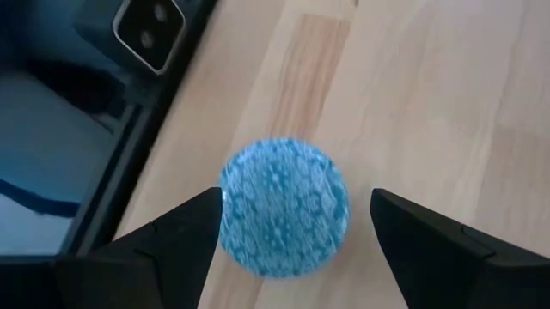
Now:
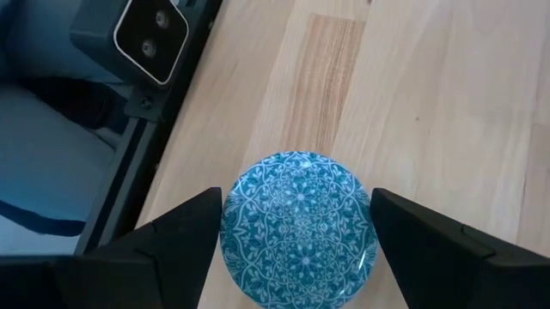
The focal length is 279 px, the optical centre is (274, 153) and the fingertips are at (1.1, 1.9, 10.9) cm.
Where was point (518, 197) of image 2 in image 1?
[477, 191]
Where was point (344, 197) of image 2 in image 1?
[315, 178]
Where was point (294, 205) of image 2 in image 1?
[269, 184]
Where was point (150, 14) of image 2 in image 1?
[149, 7]
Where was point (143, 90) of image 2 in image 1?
[141, 78]
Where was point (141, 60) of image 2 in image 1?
[139, 50]
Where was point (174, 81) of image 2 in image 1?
[169, 71]
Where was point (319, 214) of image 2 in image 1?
[291, 192]
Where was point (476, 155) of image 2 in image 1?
[442, 152]
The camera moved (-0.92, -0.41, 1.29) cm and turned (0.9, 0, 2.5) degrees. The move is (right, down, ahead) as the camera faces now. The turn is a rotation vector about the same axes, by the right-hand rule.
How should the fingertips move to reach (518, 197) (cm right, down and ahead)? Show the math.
Match in image 1: (477, 191)
Lens distortion: small
Corrected for the turn = (477, 191) rotated by (-0.9, 0, -2.5) degrees = (479, 187)
Disparity in x = 479 − 518 = -39 px
Pixels from centre = 479 − 274 = 205 px
Depth = (focal length × move right − pixels from centre × move ahead) ÷ disparity = (279 × (-0.92) − 205 × 1.29) ÷ (-39) = (-256.68 − 264.45) ÷ (-39) = -521.13 ÷ (-39) = 13.4 cm
Right of the camera ≈ 11.9 cm
Down from the camera ≈ 2.2 cm
From the fingertips = (right, down, depth) − fingertips = (11.9, 2.2, 13.4) − (1.1, 1.9, 10.9) = (10.8, 0.3, 2.5) cm
Is that point where the fingertips would close? no
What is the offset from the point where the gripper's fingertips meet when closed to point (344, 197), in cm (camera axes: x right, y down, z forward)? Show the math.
Match in image 1: (315, 178)
Lens distortion: small
Corrected for the turn = (315, 178) rotated by (-0.9, 0, -2.5) degrees = (316, 181)
Disparity in x = 316 − 344 = -28 px
Pixels from centre = 316 − 274 = 42 px
Depth = (focal length × move right − pixels from centre × move ahead) ÷ disparity = (279 × (-0.92) − 42 × 1.29) ÷ (-28) = (-256.68 − 54.18) ÷ (-28) = -310.86 ÷ (-28) = 11.1 cm
Right of the camera = (x − centre x) × depth ÷ focal length = (344 − 274) × 11.1 ÷ 279 = 2.8 cm
Down from the camera = (y − centre y) × depth ÷ focal length = (197 − 153) × 11.1 ÷ 279 = 1.8 cm
From the fingertips = (right, down, depth) − fingertips = (2.8, 1.8, 11.1) − (1.1, 1.9, 10.9) = (1.7, -0.1, 0.2) cm
Is that point where the fingertips would close? yes
